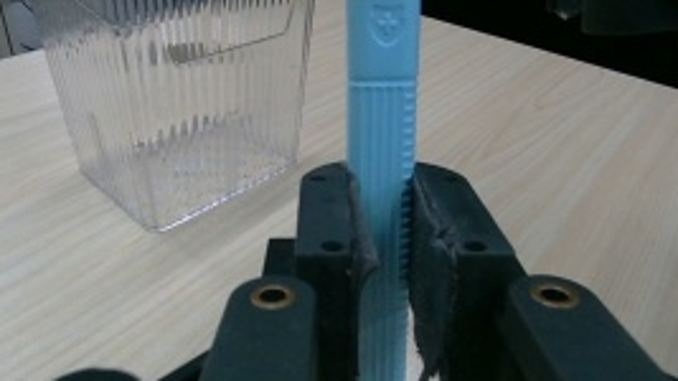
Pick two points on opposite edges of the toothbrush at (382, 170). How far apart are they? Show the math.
Physical size: about 1.1 cm
Edges: (349, 170), (412, 170)
Size in the image = 412 - 349 = 63 px
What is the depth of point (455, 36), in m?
0.540
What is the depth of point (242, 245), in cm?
26.6
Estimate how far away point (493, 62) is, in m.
0.492
